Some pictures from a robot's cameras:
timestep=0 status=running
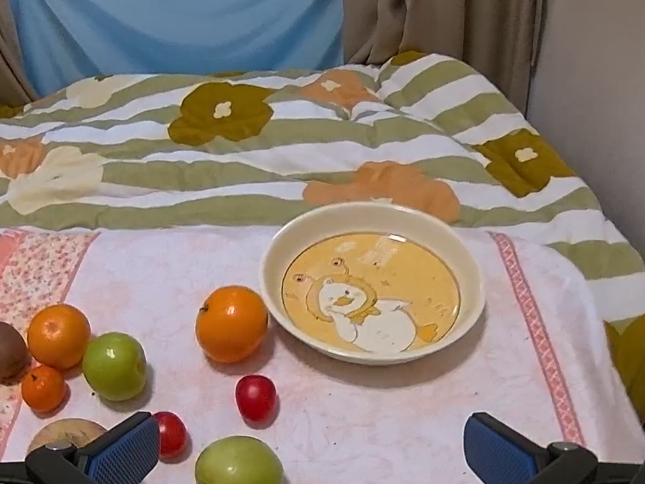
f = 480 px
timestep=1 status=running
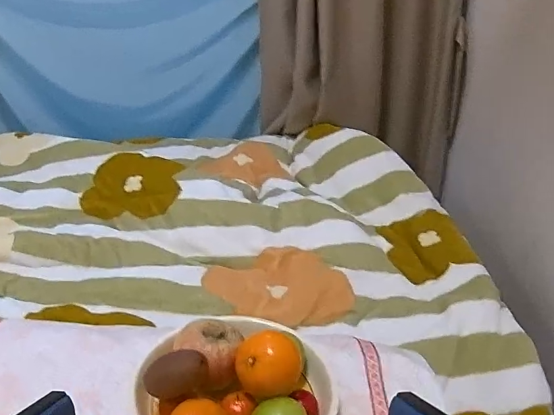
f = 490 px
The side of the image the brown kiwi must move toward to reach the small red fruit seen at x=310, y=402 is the right.
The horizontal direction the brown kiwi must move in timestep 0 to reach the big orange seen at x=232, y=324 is right.
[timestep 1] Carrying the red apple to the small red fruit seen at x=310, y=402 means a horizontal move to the right in the frame.
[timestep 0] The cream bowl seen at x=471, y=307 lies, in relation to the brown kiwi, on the right side of it in the image.
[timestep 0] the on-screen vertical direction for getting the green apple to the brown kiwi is up
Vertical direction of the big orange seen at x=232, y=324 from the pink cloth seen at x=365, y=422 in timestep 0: up
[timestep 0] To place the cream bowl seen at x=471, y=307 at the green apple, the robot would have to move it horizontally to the left in the image.
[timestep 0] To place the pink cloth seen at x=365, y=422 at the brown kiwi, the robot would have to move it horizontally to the left in the image.
